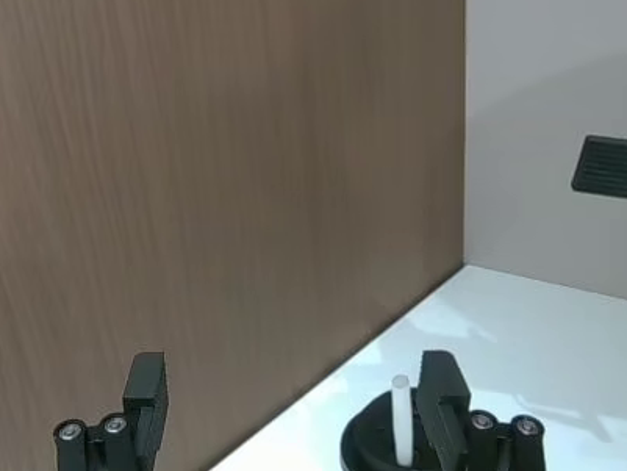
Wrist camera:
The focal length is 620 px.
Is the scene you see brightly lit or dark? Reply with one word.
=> Bright
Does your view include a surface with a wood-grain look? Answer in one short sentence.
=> Yes, there is a brown wood-grain panel.
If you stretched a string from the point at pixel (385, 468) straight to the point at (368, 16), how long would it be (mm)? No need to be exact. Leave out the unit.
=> 378
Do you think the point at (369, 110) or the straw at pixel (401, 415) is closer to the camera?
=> straw at pixel (401, 415)
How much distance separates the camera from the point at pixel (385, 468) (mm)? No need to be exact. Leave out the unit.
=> 344
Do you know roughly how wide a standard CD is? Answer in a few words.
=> About 12 centimetres.
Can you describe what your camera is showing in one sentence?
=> Two dark gripper fingers are at the bottom of the view, with a round black object and a white stick-like piece by the right finger, in front of a brown wood-grain panel, a white surface and a pale wall.
